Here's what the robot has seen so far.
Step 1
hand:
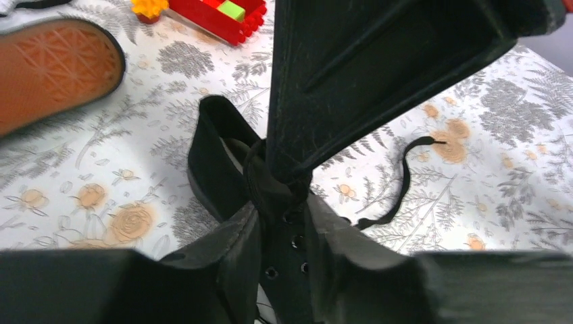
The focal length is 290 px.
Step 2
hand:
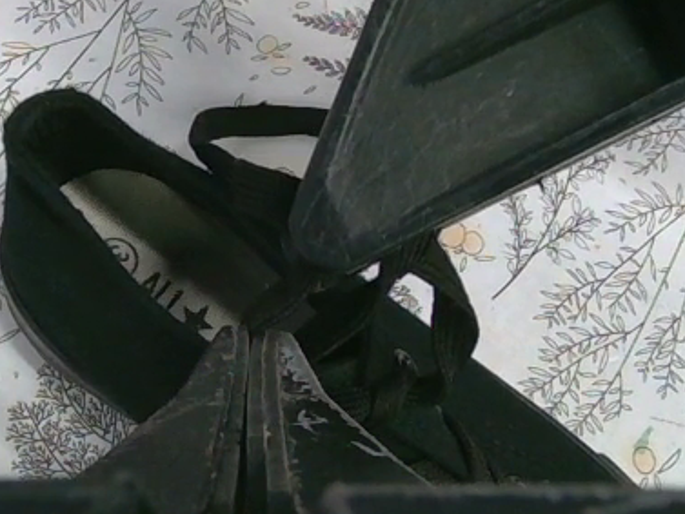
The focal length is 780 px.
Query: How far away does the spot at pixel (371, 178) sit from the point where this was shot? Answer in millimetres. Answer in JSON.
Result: {"estimate_mm": 127}
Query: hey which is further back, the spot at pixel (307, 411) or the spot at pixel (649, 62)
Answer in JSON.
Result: {"estimate": "spot at pixel (649, 62)"}
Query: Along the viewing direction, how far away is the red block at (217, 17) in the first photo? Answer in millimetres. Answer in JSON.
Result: {"estimate_mm": 335}
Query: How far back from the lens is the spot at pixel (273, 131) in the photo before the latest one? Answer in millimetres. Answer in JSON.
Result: {"estimate_mm": 102}
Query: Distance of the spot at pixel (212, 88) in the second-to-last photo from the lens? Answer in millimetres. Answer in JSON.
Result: {"estimate_mm": 309}
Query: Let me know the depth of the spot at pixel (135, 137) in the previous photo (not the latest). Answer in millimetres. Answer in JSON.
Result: {"estimate_mm": 257}
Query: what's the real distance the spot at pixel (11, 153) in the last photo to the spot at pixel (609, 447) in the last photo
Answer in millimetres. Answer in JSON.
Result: {"estimate_mm": 199}
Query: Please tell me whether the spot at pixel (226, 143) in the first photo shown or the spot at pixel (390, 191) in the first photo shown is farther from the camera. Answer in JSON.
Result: {"estimate": "spot at pixel (390, 191) in the first photo shown"}
